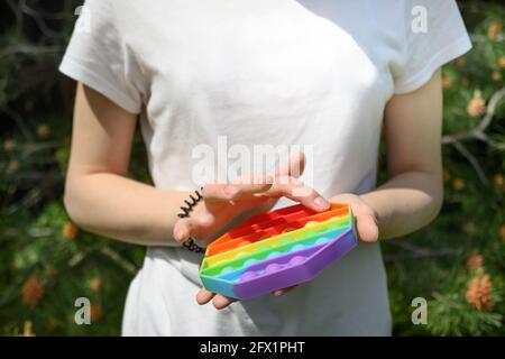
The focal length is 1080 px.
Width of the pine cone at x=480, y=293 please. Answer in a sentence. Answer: My estimate is 3.4cm.
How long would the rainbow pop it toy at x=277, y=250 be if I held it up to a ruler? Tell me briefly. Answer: Probably 12.2cm.
